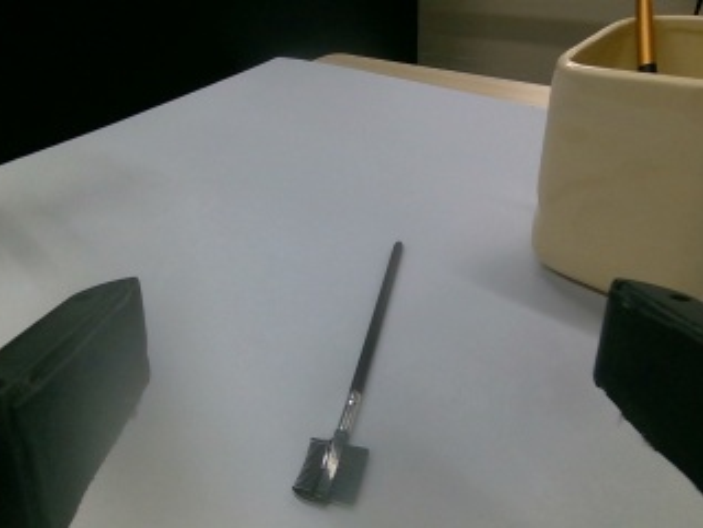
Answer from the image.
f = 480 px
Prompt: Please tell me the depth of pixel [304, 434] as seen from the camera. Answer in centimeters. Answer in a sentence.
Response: The camera is separated from pixel [304, 434] by 20.5 cm.

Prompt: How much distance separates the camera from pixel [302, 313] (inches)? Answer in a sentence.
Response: The range from the camera to pixel [302, 313] is 10.4 in.

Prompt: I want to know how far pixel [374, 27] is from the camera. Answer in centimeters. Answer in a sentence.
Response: The distance from the camera to pixel [374, 27] is 123.0 cm.

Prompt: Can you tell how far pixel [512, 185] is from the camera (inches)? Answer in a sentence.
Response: In this image, the depth of pixel [512, 185] is roughly 13.3 in.

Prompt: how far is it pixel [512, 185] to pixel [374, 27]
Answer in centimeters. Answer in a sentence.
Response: A straight line from pixel [512, 185] to pixel [374, 27] would be 105.4 cm long.

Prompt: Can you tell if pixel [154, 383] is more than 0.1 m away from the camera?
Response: yes

